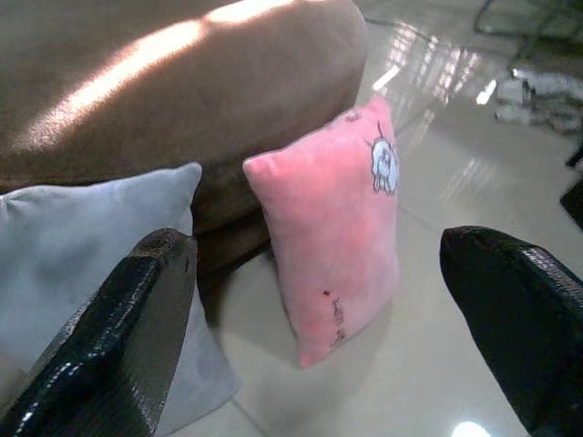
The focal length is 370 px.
Q: Is it more than 20 cm from the camera to the spot at pixel column 290, row 314? Yes or no?
A: yes
Q: What's the range from the camera to the pink pillow? Roughly is fine.
A: The camera is 50 cm from the pink pillow.
Q: Please report how much more distance separates the camera from the spot at pixel column 189, row 16 than from the spot at pixel column 190, row 243. Roughly is fine.
A: The spot at pixel column 189, row 16 is 39 cm farther back.
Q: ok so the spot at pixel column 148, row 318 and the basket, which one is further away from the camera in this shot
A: I'd need a view that shows the basket, and this one doesn't.
